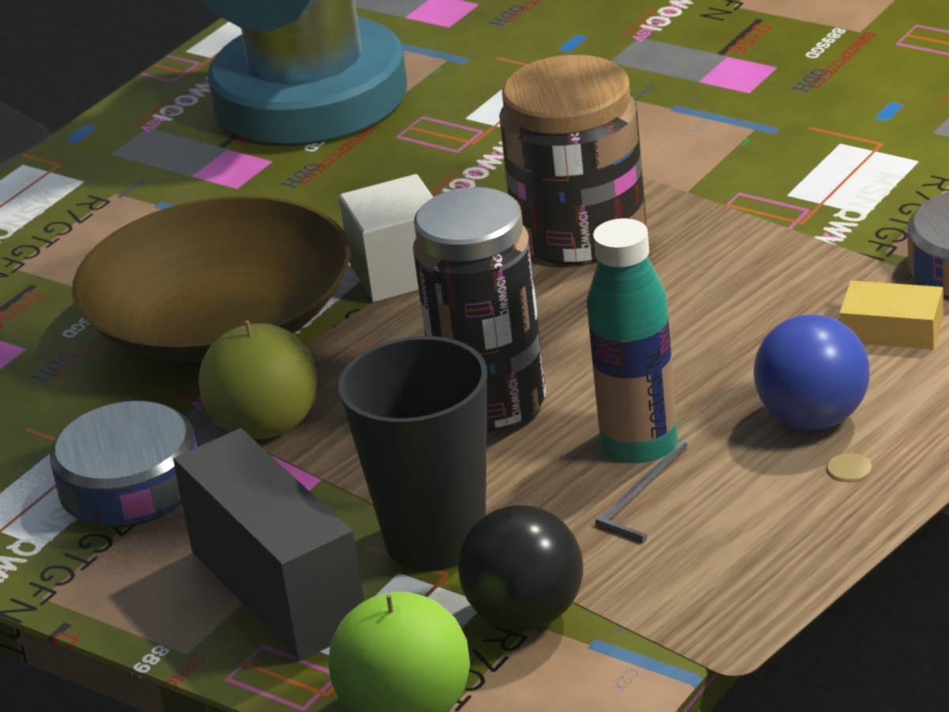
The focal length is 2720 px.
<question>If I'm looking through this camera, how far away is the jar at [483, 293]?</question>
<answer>156cm</answer>
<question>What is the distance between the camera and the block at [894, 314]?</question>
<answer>163cm</answer>
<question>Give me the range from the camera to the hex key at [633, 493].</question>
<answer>154cm</answer>
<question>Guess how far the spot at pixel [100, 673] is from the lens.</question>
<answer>149cm</answer>
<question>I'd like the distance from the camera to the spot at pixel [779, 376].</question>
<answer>155cm</answer>
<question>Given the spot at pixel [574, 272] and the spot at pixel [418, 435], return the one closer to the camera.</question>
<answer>The spot at pixel [418, 435]</answer>
